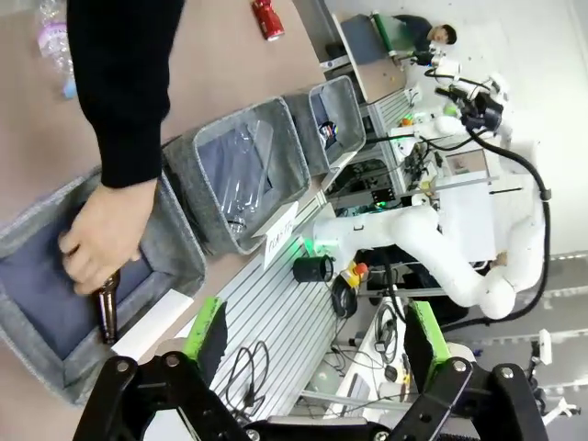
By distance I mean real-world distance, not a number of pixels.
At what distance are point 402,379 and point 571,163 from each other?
10.995 feet

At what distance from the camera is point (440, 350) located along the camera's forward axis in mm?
102

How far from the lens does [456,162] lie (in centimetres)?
298.3

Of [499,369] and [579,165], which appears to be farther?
[579,165]

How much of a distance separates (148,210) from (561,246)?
4.478 metres

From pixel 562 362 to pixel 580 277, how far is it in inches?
55.90

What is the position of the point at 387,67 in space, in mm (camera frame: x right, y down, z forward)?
(718, -1215, 2301)

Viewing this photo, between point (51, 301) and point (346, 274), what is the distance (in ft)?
3.126

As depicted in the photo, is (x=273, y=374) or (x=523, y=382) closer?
(x=523, y=382)

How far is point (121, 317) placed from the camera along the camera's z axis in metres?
0.431

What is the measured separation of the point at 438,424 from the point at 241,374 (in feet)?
2.646

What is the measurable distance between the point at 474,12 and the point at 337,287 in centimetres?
335.7

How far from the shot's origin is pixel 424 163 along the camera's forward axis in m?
2.470

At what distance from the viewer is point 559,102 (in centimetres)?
257.7

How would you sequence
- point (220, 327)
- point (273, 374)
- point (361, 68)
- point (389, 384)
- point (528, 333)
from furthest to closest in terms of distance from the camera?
point (528, 333), point (361, 68), point (389, 384), point (273, 374), point (220, 327)

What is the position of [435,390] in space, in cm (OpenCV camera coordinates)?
(4.1, 4.8, 8.2)

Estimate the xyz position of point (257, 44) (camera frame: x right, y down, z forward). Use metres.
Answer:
(-0.094, -0.469, 0.775)

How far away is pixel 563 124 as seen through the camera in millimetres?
2646

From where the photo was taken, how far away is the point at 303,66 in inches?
37.14

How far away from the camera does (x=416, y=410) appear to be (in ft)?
0.252

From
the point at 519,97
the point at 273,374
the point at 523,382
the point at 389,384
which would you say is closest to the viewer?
the point at 523,382

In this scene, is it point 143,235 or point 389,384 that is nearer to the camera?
point 143,235

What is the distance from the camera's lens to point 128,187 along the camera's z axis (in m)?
0.324
